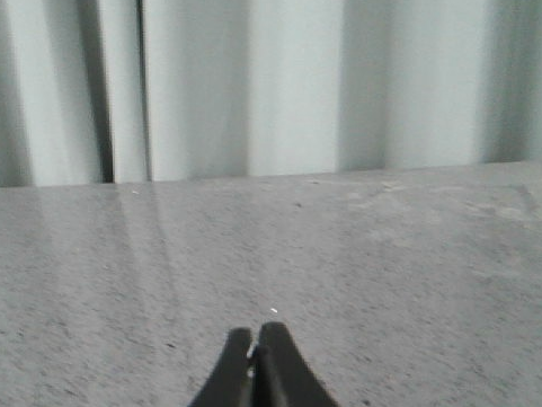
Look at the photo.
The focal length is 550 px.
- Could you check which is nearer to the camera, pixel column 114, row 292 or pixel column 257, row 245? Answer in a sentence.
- Weighing pixel column 114, row 292 against pixel column 257, row 245 for camera distance, the nearer is pixel column 114, row 292.
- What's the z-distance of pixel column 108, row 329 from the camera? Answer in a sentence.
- The distance from the camera to pixel column 108, row 329 is 364 millimeters.
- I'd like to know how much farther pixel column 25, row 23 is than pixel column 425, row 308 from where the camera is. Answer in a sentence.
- Relative to the camera, pixel column 25, row 23 is deeper than pixel column 425, row 308 by 259 millimeters.
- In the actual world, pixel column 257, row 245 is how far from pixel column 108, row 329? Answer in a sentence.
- The real-world distance between pixel column 257, row 245 and pixel column 108, row 329 is approximately 159 millimeters.
